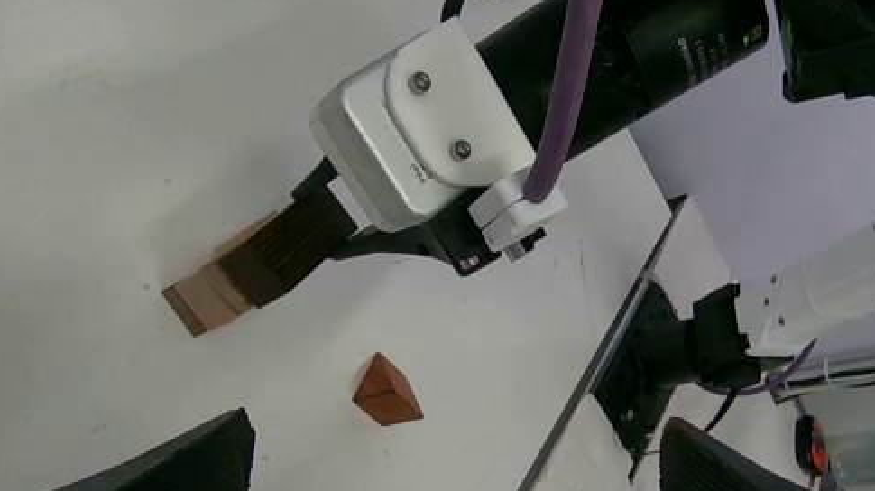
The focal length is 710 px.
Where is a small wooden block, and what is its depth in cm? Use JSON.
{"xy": [386, 399], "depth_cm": 43.6}
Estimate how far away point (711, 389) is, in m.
0.69
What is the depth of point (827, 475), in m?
1.06
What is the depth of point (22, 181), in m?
0.34
